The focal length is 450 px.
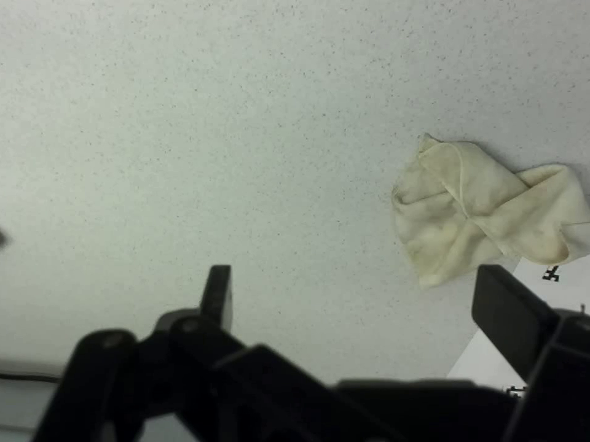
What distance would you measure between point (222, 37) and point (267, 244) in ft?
0.838

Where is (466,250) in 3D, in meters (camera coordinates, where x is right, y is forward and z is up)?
(0.190, 0.517, -0.033)

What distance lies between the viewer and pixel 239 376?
0.291 ft

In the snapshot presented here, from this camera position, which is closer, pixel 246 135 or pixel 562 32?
pixel 562 32

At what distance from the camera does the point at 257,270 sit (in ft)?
1.998

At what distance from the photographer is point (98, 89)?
0.501 metres

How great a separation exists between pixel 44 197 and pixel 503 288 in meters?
0.605

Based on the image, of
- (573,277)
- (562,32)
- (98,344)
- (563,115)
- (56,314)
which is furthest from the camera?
(56,314)

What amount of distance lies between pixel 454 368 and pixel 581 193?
30.3cm

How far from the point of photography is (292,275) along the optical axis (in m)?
0.605

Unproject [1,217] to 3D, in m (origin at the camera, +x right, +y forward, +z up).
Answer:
(-0.422, 0.622, 0.005)

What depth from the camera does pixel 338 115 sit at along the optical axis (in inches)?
19.00

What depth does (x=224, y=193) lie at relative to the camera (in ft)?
1.814

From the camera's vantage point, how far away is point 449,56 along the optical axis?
0.439 meters

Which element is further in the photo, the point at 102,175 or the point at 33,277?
the point at 33,277

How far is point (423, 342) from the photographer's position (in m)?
0.633

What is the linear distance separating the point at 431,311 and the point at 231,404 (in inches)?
21.68
